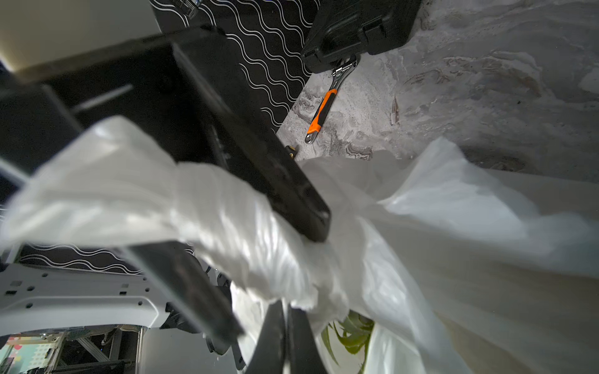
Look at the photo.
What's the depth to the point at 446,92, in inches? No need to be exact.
11 inches
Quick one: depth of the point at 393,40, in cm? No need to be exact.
36 centimeters
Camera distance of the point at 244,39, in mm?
506 millimeters
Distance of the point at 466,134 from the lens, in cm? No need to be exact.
25 centimeters
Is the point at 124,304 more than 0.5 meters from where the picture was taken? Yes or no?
no
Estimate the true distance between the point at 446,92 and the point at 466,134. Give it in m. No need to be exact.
0.07 meters
